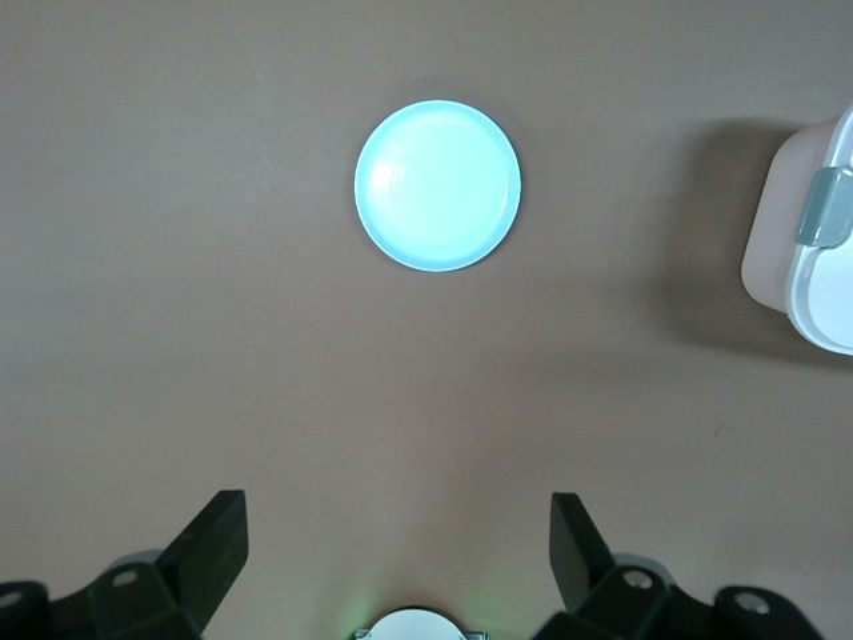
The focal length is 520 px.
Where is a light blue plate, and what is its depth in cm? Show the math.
Pixel: (436, 172)
Opposite edges: (378, 126), (496, 244)
Size in the image = sqrt((496 - 378)^2 + (244 - 126)^2) = 167 px
Real size: about 18.5 cm
Distance from the camera = focal length * real size / size in the image = 520 * 18.5 / 167 = 57.6 cm
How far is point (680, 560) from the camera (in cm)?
67.8
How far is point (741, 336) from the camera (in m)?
0.610
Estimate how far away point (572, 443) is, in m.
0.650
